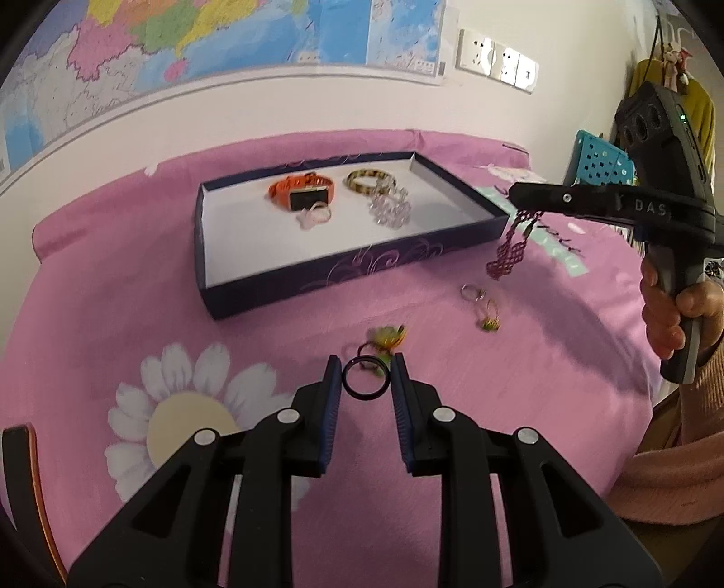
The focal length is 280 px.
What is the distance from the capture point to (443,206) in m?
0.319

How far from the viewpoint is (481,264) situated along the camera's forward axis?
0.247 metres

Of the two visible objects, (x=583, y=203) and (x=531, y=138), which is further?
(x=531, y=138)

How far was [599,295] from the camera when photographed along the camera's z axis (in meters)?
0.236

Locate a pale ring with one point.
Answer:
(312, 217)

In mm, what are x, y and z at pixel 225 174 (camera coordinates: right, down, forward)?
(-198, -167, 336)

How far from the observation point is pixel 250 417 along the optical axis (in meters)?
0.136

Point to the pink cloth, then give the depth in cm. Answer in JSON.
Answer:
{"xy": [136, 281], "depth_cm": 19.4}

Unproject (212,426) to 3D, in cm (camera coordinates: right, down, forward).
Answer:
(-8.6, 7.6, 12.7)

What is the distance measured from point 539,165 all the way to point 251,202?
2.562 ft

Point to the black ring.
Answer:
(365,378)

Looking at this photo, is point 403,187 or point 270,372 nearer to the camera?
point 270,372

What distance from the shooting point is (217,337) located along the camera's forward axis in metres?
0.169

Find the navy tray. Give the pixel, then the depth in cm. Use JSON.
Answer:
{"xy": [362, 272], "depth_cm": 21.6}

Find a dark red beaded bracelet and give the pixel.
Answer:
(509, 249)

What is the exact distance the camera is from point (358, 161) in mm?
342

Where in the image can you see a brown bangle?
(369, 180)

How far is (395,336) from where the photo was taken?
6.96 inches

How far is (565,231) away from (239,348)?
0.433 metres

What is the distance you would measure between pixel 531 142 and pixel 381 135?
0.464 meters

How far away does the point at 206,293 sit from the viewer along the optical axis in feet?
0.518

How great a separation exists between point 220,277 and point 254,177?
0.151 m

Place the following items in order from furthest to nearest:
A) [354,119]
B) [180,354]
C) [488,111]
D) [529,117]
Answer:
[529,117] → [488,111] → [354,119] → [180,354]
